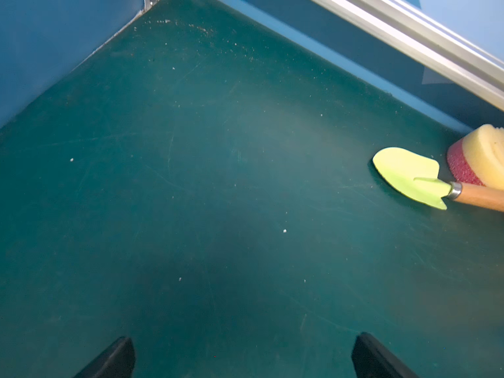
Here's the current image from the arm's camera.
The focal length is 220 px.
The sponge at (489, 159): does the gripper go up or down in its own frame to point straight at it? up
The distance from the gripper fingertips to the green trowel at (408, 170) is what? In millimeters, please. 283 mm
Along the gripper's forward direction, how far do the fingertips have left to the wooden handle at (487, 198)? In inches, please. 7.0 in
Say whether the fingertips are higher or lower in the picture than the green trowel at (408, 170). lower
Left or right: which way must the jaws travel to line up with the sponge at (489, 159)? right
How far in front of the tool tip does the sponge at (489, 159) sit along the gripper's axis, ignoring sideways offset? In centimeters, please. 20.2 cm
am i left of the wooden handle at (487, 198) yes
